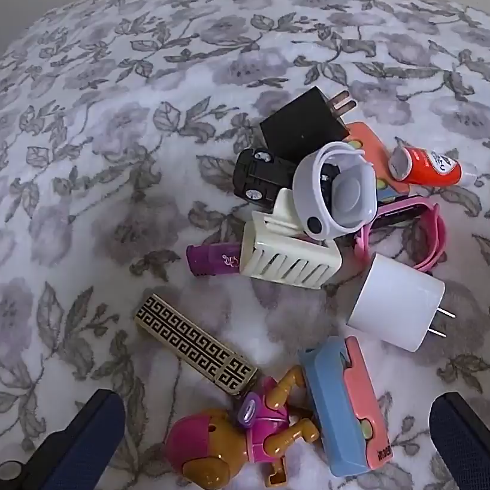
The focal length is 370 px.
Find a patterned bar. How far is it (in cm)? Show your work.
Location: (196, 342)
Edge pixels: (184, 361), (206, 331)
Apparent span = √((206 - 184)² + (361 - 331)²) = 37 px
Actual span ≈ 2.0 cm
Depth = focal length · actual span / apparent span = 370 · 2.0 / 37 = 20.0 cm
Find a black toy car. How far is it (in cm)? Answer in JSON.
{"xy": [259, 175], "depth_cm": 21.6}
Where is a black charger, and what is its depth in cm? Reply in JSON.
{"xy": [303, 123], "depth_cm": 22.5}
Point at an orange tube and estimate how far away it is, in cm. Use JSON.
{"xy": [429, 165], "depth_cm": 20.9}
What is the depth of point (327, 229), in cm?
18.9
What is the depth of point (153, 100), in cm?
30.5
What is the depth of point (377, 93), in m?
0.285
